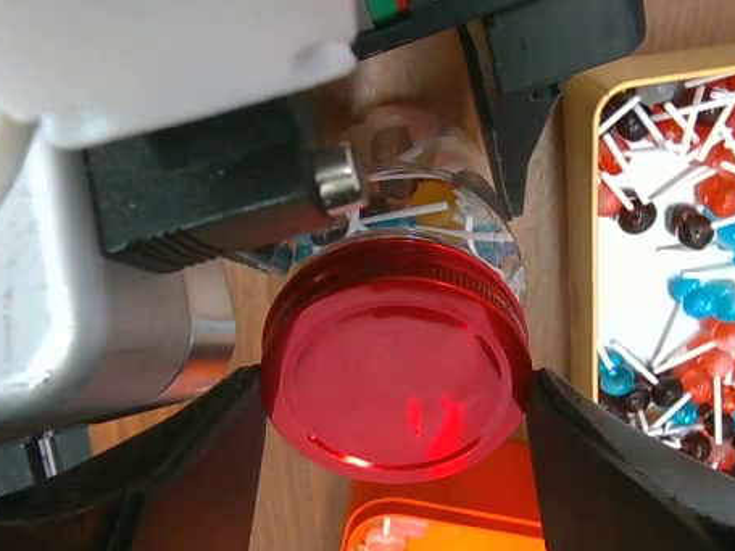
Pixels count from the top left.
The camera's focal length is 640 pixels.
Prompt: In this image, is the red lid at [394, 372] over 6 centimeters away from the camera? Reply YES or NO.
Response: YES

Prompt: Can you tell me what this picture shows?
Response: A gripper's dark fingers are holding the shiny red lid of a clear jar, with a tray of colourful lollipops off to the right.

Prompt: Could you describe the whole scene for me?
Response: Two dark gripper fingers hold a shiny red lid at a clear jar with lollipops inside, while other grey and black robotic-looking hardware sits close by on the upper left. On the right is a yellowish tray with a white bottom, holding red, blue and black lollipops with white sticks. Part of an orange container is visible at the bottom, and the surface underneath looks like wood.

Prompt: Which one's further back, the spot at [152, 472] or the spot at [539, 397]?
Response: Of the spot at [152, 472] and the spot at [539, 397], the more remote from the camera is the spot at [539, 397].

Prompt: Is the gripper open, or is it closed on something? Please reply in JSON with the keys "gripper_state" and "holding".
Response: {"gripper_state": "closed on an object", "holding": "red lid"}

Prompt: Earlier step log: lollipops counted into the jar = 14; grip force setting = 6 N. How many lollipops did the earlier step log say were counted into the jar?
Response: The log said 14 lollipops were counted into the jar.

